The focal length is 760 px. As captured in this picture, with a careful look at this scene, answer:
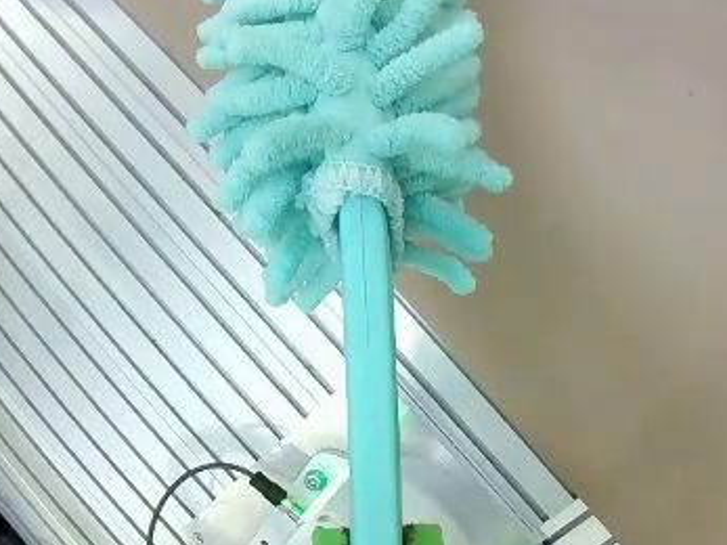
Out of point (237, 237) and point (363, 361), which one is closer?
point (363, 361)

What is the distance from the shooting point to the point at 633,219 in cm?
35.6

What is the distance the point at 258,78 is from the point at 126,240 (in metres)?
0.462

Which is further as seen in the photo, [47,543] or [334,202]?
[47,543]

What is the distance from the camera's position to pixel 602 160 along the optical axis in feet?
1.168

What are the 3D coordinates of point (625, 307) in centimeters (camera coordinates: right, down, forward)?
(13.1, 1.5, 36.3)

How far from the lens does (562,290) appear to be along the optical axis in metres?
0.371

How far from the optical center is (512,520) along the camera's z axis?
53.5 centimetres

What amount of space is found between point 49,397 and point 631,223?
52.1 centimetres

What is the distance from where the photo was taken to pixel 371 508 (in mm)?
127

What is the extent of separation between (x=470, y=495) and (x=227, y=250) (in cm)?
25.9

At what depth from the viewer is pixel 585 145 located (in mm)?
357

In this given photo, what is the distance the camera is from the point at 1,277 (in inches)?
24.98

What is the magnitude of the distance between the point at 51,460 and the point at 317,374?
28.8 centimetres

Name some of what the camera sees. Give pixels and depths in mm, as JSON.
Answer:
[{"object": "fluffy teal duster", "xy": [338, 61], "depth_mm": 154}]

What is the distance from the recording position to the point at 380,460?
131 mm

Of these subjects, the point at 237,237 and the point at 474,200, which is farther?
the point at 237,237

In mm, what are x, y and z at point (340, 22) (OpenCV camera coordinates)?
(-5, -53, 155)
